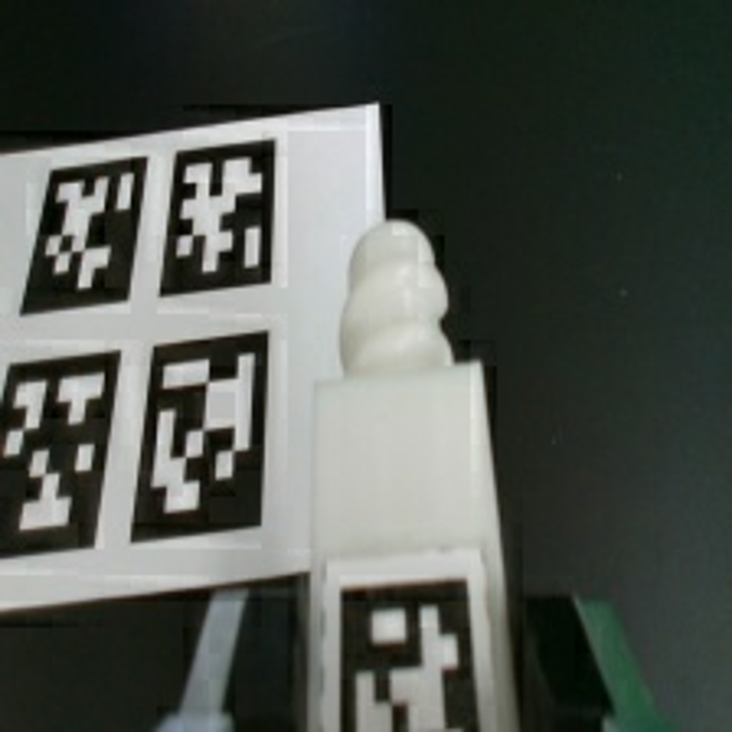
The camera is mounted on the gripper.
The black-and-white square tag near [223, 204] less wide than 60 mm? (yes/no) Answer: yes
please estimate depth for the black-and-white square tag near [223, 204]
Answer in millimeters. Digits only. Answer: 232
